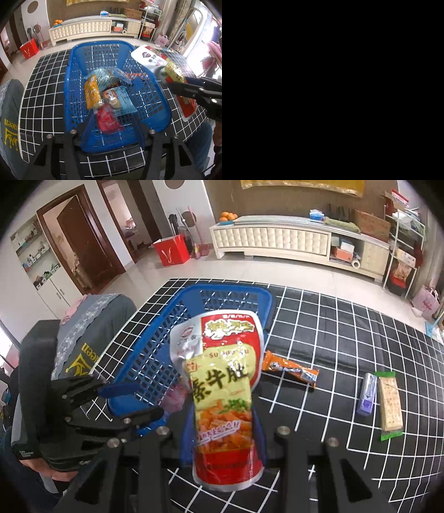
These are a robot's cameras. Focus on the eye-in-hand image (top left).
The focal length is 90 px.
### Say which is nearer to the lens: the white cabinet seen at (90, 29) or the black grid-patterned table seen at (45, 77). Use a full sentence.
From the camera's viewpoint, the closer of the white cabinet seen at (90, 29) and the black grid-patterned table seen at (45, 77) is the black grid-patterned table.

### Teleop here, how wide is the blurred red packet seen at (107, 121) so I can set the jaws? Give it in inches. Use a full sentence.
A gripper closing on the blurred red packet seen at (107, 121) needs an opening of about 1.9 in.

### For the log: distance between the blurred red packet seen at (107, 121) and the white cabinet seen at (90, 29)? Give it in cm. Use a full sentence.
As the crow flies, the blurred red packet seen at (107, 121) to the white cabinet seen at (90, 29) is 155.4 cm.

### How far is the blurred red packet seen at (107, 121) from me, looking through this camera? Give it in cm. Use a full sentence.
The camera is separated from the blurred red packet seen at (107, 121) by 21.3 cm.

